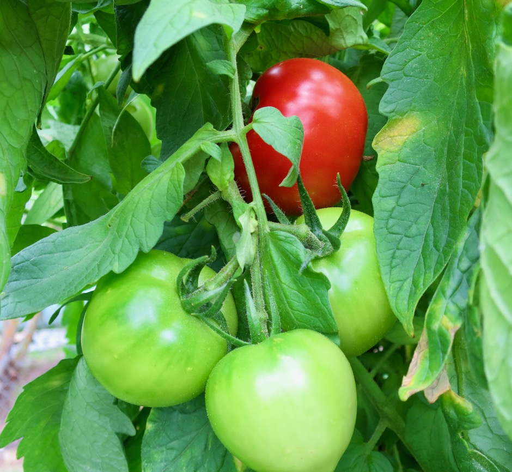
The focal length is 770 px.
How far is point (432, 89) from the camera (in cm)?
34.3
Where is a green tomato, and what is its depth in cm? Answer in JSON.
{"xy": [150, 334], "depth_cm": 32.4}
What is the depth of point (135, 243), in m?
0.329
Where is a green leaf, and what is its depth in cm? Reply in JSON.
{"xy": [445, 312], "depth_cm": 29.6}
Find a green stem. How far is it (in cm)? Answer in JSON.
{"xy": [242, 131], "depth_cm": 34.5}
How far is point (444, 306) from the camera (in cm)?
29.7
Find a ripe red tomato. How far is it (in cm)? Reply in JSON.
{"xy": [321, 133], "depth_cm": 38.3}
